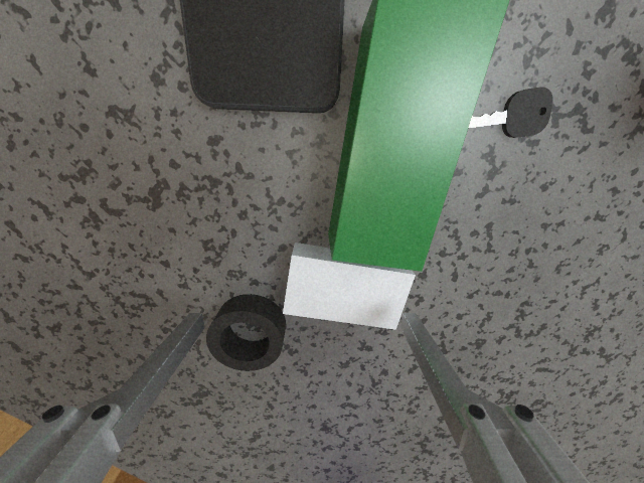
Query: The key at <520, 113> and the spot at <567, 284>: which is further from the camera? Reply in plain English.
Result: Of the key at <520, 113> and the spot at <567, 284>, the one farther from the camera is the spot at <567, 284>.
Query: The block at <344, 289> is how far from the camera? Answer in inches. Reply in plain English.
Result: The depth of the block at <344, 289> is 5.7 inches.
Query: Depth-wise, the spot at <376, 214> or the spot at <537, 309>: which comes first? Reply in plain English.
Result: Between the spot at <537, 309> and the spot at <376, 214>, the nearer to the camera turns out to be the spot at <376, 214>.
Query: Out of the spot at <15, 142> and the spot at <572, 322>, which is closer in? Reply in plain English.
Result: The spot at <15, 142> and the spot at <572, 322> differ in depth, and the closer of them is the spot at <15, 142>.
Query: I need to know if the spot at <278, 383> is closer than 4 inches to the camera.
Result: No.
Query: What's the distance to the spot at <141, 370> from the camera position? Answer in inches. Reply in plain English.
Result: Seen from the camera, the spot at <141, 370> lies at a depth of 3.7 inches.
